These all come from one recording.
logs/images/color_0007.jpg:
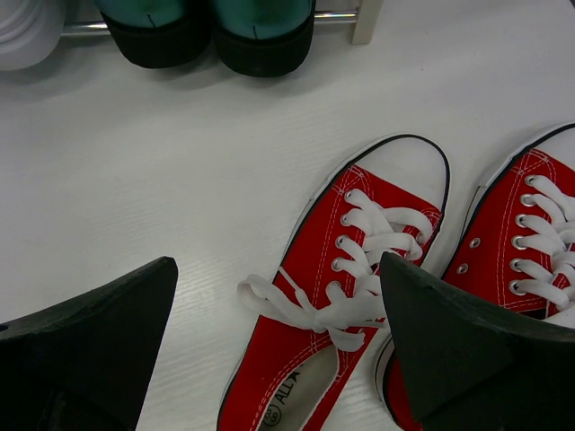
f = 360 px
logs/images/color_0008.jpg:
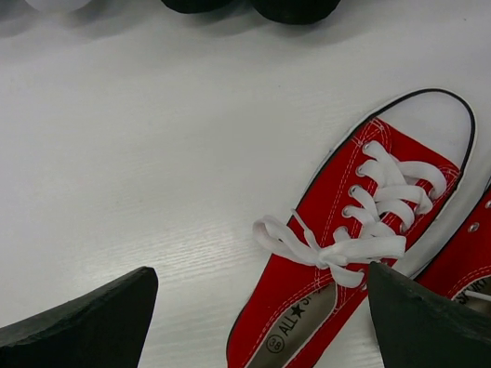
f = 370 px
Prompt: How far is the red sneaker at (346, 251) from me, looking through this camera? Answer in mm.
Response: 195 mm

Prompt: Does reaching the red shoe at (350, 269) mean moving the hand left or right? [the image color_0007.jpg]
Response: right

